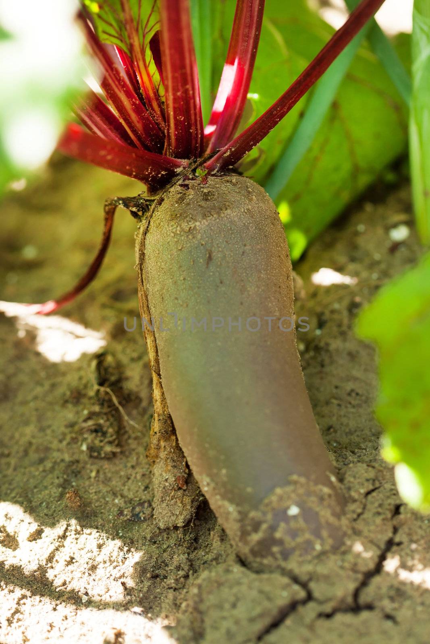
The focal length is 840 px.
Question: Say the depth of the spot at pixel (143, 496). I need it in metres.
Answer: 0.329

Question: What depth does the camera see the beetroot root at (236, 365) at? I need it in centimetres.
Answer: 28.5

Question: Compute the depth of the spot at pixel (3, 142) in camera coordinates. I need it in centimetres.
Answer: 23.1

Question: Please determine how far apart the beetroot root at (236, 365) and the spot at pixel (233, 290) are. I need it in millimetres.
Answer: 27

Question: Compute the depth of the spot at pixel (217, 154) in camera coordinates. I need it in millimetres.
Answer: 322

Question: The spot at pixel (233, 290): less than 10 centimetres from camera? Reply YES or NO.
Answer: NO.

